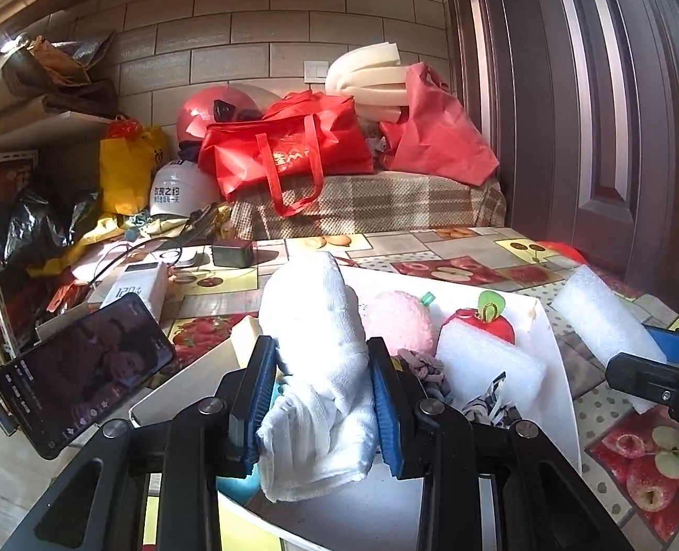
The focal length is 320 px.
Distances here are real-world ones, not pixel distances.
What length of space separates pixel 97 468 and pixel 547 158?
1107 mm

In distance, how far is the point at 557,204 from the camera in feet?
2.722

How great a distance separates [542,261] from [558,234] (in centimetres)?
43.3

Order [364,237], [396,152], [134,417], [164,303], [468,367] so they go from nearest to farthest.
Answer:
[134,417]
[468,367]
[164,303]
[364,237]
[396,152]

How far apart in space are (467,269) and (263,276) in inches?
13.13

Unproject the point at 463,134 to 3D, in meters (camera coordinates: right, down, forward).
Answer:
(0.329, -0.364, 0.746)

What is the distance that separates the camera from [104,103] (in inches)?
28.32

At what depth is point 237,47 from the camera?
0.845m

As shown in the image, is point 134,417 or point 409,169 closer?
point 134,417

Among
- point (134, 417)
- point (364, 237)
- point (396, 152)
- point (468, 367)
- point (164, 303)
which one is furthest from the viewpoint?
point (396, 152)

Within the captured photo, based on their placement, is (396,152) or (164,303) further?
(396,152)

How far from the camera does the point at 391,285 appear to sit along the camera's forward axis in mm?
384

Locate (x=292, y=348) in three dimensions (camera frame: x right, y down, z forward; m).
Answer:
(-0.016, 0.026, 0.110)

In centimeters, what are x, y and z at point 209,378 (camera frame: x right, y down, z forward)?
(-9.9, 8.0, 22.6)

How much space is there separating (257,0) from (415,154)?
78.8 cm

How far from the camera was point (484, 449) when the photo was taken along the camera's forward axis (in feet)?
0.223

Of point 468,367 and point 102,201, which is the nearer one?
point 468,367

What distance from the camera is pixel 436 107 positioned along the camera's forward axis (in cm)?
74.5

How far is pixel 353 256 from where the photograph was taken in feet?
1.880

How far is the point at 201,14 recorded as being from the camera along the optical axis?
77.0cm

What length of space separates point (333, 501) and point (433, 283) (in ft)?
0.861

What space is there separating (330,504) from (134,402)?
6.62 inches

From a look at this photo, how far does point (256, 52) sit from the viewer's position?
33.88 inches
